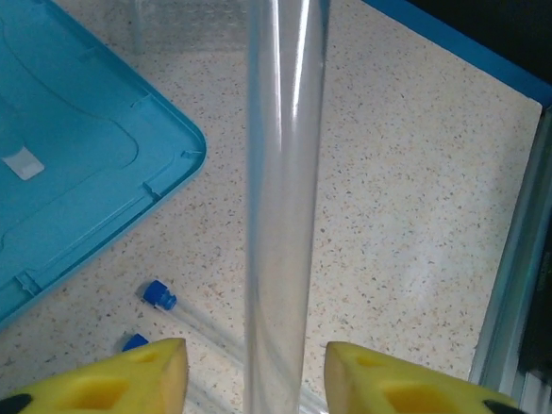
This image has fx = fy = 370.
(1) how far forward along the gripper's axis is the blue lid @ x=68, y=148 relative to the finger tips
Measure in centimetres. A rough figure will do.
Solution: 22 centimetres
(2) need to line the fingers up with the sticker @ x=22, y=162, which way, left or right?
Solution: left
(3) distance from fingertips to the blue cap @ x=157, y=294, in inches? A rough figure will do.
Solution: 7 inches
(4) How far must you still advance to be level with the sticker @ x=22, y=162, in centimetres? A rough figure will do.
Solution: 20 centimetres
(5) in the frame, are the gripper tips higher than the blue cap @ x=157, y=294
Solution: no
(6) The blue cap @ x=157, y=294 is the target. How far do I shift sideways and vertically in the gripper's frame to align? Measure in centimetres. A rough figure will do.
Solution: 7 centimetres to the left, 8 centimetres down
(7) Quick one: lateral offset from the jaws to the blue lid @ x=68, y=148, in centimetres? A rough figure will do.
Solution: 15 centimetres to the left
